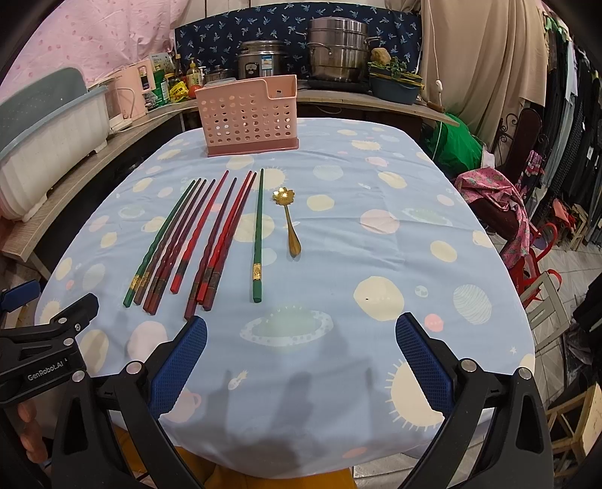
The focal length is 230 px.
- the surface at <357, 441> observed depth: 0.121 metres.
- estimated depth of the surface at <335, 121>: 0.564 metres.
- the surface at <144, 306> distance from lens: 0.190 metres.
